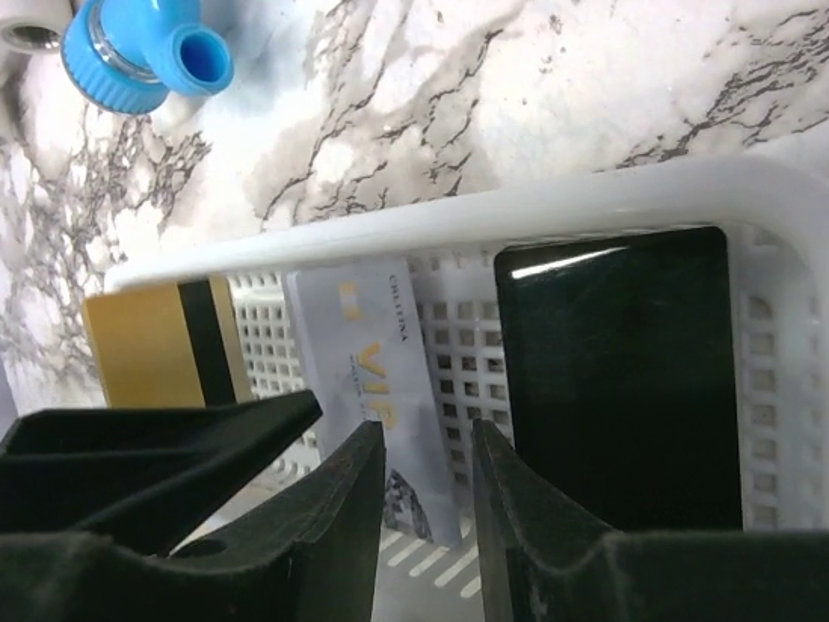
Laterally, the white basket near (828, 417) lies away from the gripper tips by 3.0in right.
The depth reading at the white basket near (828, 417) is 4.3in.
